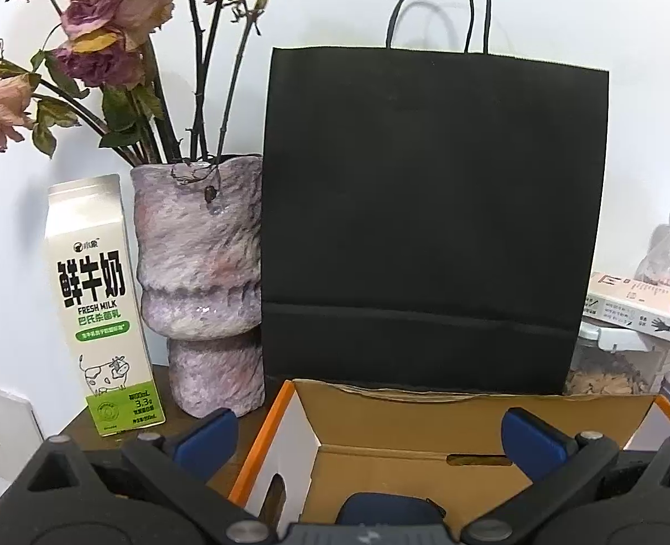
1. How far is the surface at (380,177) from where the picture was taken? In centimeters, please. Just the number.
28.8
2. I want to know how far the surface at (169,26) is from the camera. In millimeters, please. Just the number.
383
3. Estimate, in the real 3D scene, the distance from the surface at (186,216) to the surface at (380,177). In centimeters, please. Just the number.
15.0
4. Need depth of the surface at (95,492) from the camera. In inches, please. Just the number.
2.4
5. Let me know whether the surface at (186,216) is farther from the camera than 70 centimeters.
No
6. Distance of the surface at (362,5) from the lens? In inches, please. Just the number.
13.7
